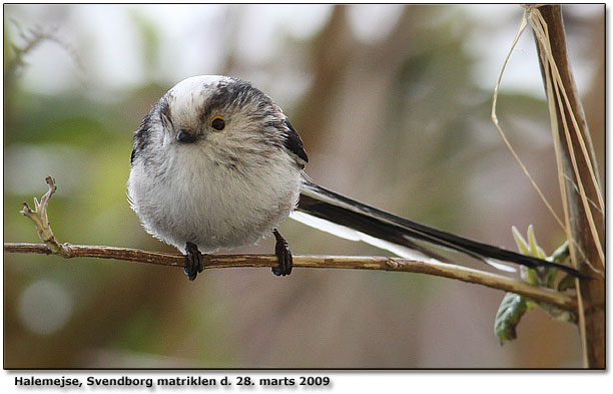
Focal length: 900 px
distance from the vertical stem seen at x=572, y=191 to the bird seen at x=255, y=183 is roughly 4.0 inches
The real-world width of the vertical stem is close to 0.4 inches.
The true width of the bird is 2.2 inches.
Judging from the image, the brown branch seen at x=317, y=263 is about 6.4 inches long.
